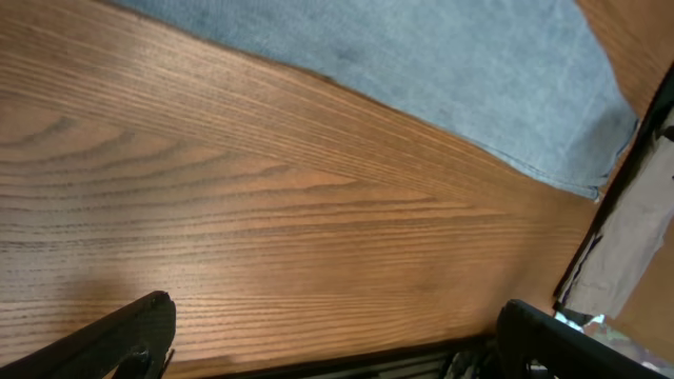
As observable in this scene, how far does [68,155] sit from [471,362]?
0.541 metres

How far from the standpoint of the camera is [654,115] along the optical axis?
572 millimetres

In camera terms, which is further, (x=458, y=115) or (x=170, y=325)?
(x=458, y=115)

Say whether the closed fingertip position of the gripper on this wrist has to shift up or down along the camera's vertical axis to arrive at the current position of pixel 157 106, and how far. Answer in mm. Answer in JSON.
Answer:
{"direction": "up", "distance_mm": 86}

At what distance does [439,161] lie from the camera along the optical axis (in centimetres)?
35.9

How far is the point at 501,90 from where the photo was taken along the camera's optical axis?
36.2 centimetres

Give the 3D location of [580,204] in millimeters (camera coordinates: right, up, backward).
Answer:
(406, -23, -566)

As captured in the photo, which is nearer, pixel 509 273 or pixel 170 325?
pixel 170 325

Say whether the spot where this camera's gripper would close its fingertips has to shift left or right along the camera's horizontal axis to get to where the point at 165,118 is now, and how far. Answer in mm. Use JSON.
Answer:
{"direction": "left", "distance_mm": 109}

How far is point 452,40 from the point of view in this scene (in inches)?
12.11

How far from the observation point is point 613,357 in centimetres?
6.2

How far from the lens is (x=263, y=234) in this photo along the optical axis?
0.284 metres

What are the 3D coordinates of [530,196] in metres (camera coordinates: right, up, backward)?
(0.269, -0.008, -0.476)

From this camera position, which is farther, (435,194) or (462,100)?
(435,194)

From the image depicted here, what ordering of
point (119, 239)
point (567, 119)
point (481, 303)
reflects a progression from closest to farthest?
point (119, 239), point (567, 119), point (481, 303)

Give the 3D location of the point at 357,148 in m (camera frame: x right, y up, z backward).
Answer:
(0.017, 0.037, -0.300)

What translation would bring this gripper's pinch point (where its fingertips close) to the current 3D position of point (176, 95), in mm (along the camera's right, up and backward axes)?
(-102, 94, -121)

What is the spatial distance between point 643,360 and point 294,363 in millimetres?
912

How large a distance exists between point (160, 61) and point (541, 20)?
369 millimetres

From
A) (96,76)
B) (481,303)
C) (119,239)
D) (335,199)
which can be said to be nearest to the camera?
(96,76)

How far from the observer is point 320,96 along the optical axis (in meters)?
0.266

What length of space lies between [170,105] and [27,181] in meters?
0.089

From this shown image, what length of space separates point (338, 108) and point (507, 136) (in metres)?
0.230

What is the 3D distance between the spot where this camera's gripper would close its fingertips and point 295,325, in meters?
0.267

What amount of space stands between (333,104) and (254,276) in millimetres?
159

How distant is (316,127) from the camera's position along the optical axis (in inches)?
10.77

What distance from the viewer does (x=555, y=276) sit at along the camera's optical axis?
0.619 m
